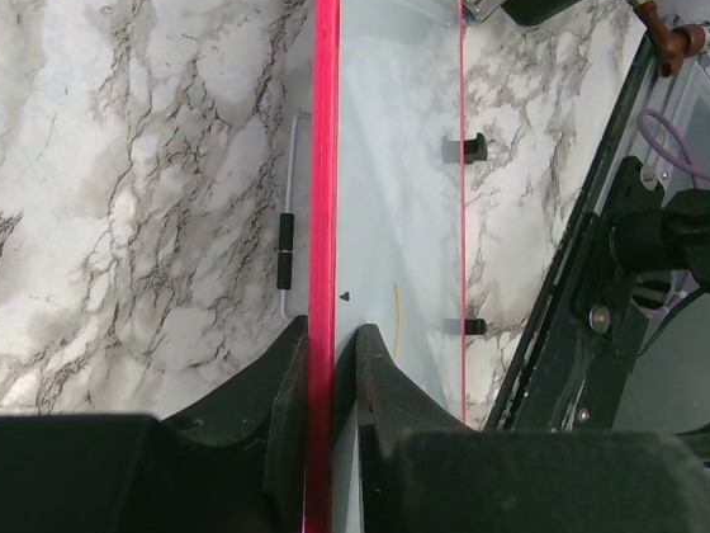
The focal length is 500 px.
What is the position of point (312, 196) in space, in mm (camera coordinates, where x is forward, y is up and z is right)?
(128, 18, -11)

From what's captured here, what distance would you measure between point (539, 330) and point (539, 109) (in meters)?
0.217

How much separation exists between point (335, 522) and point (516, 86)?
461 millimetres

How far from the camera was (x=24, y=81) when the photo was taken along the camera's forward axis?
0.288 metres

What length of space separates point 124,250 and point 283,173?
0.120 metres

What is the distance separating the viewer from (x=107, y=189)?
0.304 meters

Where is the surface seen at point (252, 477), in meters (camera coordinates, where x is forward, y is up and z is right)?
(0.061, -0.026, -0.013)

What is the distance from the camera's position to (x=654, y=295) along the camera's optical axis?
21.21 inches

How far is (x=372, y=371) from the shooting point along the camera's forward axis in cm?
10.2

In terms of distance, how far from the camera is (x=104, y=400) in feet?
0.964

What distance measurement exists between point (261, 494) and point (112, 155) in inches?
11.56

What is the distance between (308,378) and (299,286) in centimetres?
23.9

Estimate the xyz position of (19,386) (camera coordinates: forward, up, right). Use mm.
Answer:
(274, -67, -189)

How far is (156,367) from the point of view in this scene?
30.9cm

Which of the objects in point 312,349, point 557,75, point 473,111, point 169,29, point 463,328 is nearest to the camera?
point 312,349

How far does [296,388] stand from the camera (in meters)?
0.099

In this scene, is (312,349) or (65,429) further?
(312,349)

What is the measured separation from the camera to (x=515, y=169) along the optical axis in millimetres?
470

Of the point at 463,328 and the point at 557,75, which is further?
the point at 557,75

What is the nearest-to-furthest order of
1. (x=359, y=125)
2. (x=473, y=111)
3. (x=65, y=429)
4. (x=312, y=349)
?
(x=65, y=429) → (x=312, y=349) → (x=359, y=125) → (x=473, y=111)

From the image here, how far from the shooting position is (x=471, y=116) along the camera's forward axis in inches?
17.72

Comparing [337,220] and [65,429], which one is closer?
[65,429]

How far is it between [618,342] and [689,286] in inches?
5.63
